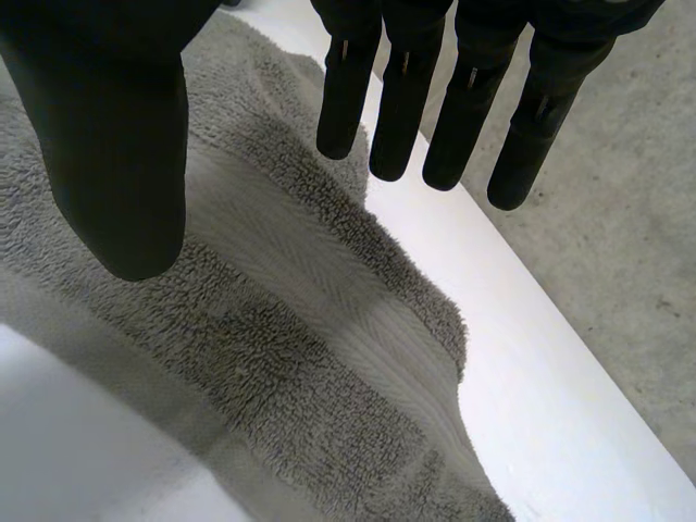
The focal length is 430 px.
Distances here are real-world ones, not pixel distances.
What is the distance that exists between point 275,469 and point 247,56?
18.0cm

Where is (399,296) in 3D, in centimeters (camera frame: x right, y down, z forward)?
(2.5, 1.8, 19.7)

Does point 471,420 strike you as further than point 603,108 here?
No

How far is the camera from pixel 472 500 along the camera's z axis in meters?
0.22

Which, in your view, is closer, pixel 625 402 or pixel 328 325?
pixel 328 325

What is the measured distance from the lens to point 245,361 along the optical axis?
0.17 metres

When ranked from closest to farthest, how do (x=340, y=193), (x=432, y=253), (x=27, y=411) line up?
(x=27, y=411) < (x=340, y=193) < (x=432, y=253)

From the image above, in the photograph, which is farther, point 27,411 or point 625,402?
point 625,402

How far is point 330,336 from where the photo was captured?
18.1 centimetres

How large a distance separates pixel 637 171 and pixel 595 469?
35.6 centimetres

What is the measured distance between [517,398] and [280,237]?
0.960 ft

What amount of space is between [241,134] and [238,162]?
0.042ft

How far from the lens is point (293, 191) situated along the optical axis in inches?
6.97

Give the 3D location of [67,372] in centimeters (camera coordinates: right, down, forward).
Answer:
(-9.4, 3.9, 14.5)

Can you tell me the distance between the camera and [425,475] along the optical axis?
19.8 cm

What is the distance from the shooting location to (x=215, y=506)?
153 millimetres

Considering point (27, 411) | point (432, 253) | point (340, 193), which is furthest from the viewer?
point (432, 253)

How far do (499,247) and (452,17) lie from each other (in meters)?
0.34

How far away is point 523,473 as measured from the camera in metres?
0.32

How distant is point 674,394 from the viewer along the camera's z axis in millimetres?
541

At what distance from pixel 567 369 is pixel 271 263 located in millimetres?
434

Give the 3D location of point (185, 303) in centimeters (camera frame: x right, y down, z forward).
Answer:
(-5.9, 1.7, 15.8)

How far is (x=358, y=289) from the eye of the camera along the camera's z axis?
0.19 m
